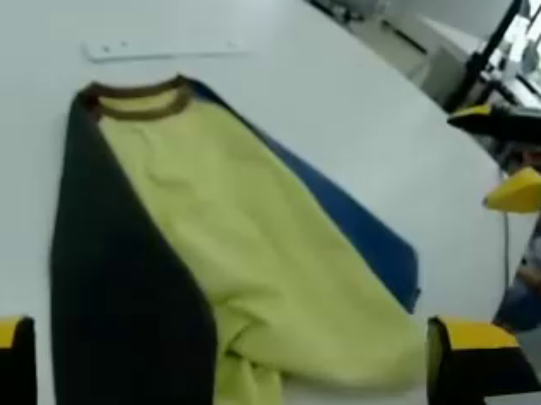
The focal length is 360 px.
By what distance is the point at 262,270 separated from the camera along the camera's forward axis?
0.294 metres

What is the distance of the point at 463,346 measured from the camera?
8.7cm

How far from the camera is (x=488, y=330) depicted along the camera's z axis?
0.304 ft

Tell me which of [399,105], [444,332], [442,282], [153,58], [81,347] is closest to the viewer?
[444,332]

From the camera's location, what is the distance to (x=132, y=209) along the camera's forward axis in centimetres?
27.7

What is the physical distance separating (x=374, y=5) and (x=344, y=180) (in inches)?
130.77

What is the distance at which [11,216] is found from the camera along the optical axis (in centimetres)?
24.9

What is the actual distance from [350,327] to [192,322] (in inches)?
5.22

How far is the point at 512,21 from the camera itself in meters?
0.745

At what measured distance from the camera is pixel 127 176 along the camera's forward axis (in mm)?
303

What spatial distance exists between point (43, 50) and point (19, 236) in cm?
31.5

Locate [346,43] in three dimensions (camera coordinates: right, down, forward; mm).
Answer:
(205, -403, 860)

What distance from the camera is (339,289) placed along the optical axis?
311 millimetres

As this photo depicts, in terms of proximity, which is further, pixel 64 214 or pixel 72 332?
pixel 64 214

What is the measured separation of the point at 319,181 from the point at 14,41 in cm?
47.4

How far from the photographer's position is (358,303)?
0.307 metres

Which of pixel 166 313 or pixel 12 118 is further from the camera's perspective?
pixel 12 118

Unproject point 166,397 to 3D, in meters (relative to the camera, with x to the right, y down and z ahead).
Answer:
(-0.059, 0.121, 0.193)

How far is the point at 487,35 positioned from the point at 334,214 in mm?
4807

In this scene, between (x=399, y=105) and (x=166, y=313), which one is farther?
(x=399, y=105)

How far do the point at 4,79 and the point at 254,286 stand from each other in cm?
38.6

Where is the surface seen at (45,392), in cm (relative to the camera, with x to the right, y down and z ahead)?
(-14.2, 13.1, 18.2)

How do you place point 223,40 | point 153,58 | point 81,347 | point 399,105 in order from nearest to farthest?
point 81,347 → point 153,58 → point 223,40 → point 399,105
